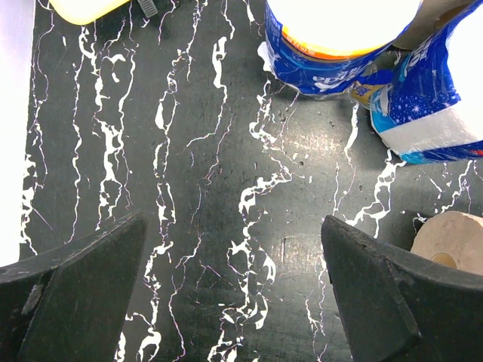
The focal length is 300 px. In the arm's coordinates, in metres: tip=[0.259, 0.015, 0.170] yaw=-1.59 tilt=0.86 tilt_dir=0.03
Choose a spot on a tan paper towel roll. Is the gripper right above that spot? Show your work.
Tan paper towel roll: at (448, 240)
Where the gripper would land: (243, 198)
Gap right in the image ≈ 0.176 m
Gap up in the image ≈ -0.030 m
Image right, in the arm's axes = (cos(yaw), sin(yaw)) = (cos(-1.59), sin(-1.59)) = (-0.019, -1.000)
Image up, in the arm's axes = (-sin(yaw), cos(yaw)) = (1.000, -0.019)
Move = gap right × image right + gap up × image up = 0.176 × (-0.019, -1.000) + (-0.030) × (1.000, -0.019) = (-0.033, -0.175) m
New position = tip + move = (0.259, 0.015) + (-0.033, -0.175) = (0.226, -0.160) m
Length of the move = √((-0.033)² + (-0.175)²) = 0.178 m
Lined up (within 0.02 m)? 0.178 ≥ 0.02, so no
